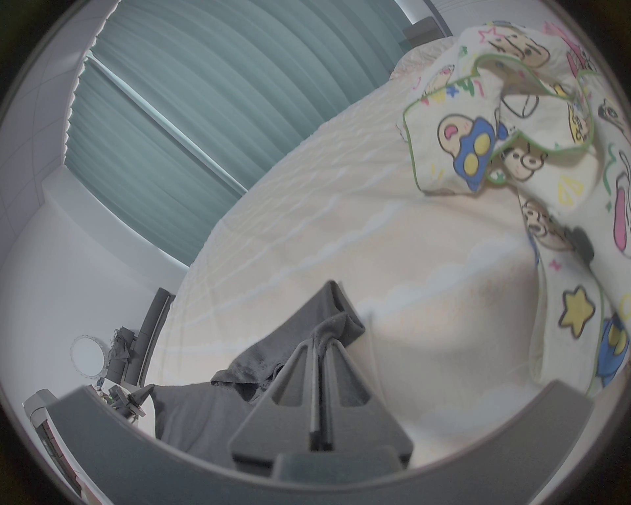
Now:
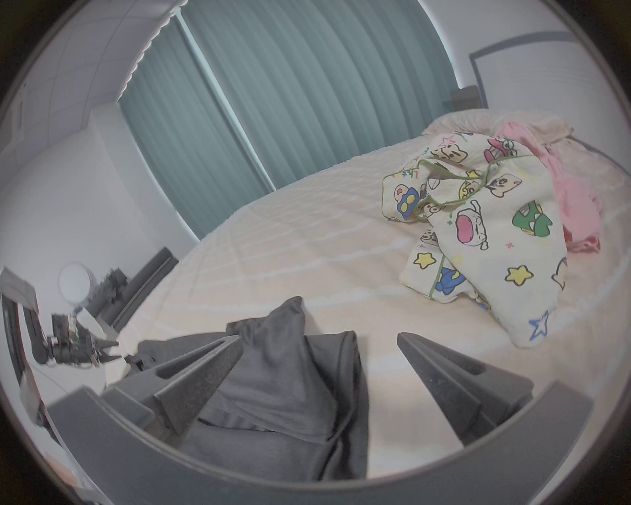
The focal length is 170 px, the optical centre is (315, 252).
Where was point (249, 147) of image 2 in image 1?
[205, 156]
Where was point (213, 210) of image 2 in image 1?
[193, 235]
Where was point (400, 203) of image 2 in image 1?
[461, 156]
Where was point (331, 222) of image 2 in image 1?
[320, 221]
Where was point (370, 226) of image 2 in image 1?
[398, 215]
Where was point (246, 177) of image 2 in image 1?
[213, 189]
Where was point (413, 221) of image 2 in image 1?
[481, 190]
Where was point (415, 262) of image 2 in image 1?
[562, 323]
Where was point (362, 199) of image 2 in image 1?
[356, 170]
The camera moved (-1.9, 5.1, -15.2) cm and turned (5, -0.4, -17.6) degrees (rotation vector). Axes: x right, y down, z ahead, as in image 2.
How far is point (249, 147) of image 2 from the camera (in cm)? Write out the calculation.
In image 1: (205, 156)
Lens distortion: too large to triangulate
Depth by eye ≈ 137.6 cm
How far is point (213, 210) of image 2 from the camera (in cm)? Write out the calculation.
In image 1: (193, 235)
Lens distortion: too large to triangulate
Depth by eye ≈ 188.2 cm
